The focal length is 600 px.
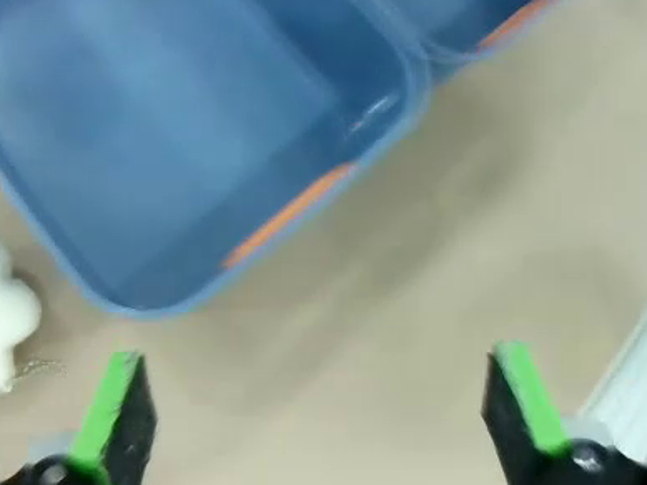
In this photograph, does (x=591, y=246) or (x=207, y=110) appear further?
(x=591, y=246)

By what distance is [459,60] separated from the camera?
1.033 ft

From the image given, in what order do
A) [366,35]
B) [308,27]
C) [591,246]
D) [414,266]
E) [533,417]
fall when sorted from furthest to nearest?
[591,246]
[414,266]
[308,27]
[366,35]
[533,417]

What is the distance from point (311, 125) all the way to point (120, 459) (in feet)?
0.959

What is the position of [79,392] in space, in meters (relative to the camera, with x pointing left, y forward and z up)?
(0.137, 0.315, -0.086)

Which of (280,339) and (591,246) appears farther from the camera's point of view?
(591,246)

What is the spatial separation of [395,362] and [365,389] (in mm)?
25

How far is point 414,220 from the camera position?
0.392 m

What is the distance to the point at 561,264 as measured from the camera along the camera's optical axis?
418 millimetres

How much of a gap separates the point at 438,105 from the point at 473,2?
0.097m

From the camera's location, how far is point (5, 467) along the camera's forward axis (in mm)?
294

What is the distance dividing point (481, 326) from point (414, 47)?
0.628 feet

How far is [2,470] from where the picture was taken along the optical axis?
293mm

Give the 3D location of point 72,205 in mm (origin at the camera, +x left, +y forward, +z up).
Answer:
(145, 328, 20)

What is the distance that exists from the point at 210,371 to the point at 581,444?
0.267 m

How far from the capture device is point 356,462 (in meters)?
0.353

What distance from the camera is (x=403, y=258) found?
38.5 centimetres

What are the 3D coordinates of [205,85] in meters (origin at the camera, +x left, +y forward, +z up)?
(0.074, 0.363, 0.098)

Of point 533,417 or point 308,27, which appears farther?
point 308,27

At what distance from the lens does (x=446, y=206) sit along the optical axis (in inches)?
15.73

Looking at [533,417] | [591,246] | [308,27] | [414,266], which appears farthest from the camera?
[591,246]

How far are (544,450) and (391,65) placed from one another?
0.250 metres

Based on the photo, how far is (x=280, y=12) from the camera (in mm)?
364
